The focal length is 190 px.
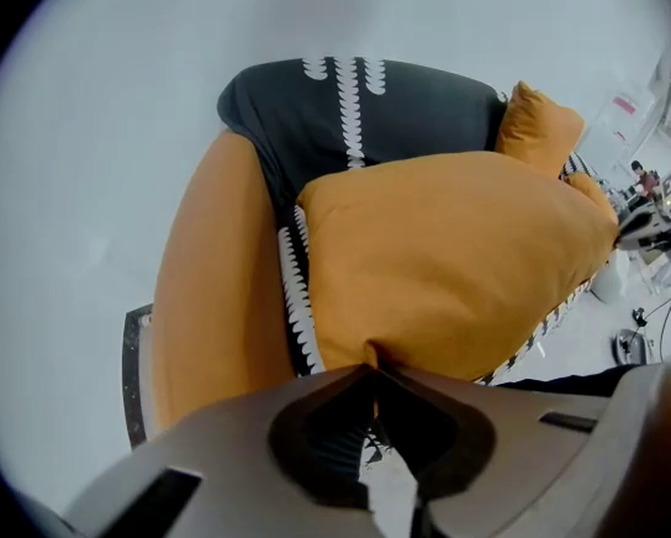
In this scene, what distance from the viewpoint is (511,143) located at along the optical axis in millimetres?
343

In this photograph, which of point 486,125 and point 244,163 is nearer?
point 244,163

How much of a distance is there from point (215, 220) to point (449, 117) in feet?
1.983

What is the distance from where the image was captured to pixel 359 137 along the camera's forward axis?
1.244 feet

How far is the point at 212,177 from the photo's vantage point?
0.223 m

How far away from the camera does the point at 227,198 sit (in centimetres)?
21.0

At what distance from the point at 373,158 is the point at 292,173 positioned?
0.655ft

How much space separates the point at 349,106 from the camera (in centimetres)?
32.9

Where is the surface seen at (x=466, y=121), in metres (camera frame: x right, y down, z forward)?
(0.374, -0.449, 0.384)

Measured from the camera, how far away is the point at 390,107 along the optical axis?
344 mm

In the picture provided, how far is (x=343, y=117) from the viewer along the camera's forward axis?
0.343 metres

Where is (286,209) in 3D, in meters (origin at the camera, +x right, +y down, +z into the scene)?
(-0.111, -0.135, 0.409)

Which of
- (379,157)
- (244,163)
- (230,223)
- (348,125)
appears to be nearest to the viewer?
(230,223)

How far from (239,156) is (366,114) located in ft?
0.947

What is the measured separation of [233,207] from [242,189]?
4.3 centimetres

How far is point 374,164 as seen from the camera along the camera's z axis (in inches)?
16.95

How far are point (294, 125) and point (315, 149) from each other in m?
0.069

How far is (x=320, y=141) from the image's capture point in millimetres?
365

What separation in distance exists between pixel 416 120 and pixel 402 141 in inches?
2.65

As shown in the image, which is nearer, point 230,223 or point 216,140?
point 230,223

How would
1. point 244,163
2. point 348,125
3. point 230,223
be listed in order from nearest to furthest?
1. point 230,223
2. point 244,163
3. point 348,125

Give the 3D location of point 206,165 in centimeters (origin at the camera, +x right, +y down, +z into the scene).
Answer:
(-20.1, -15.6, 24.1)

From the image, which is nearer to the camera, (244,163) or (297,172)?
(244,163)
